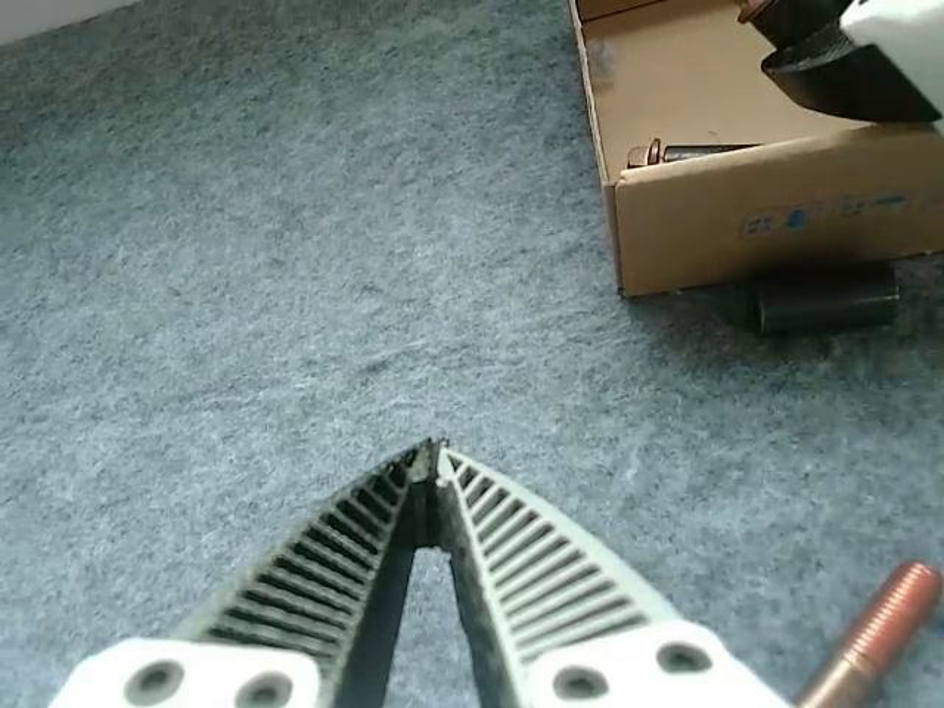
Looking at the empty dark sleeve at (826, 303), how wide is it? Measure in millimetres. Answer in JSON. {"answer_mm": 19}
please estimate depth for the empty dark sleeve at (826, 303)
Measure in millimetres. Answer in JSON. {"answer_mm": 176}
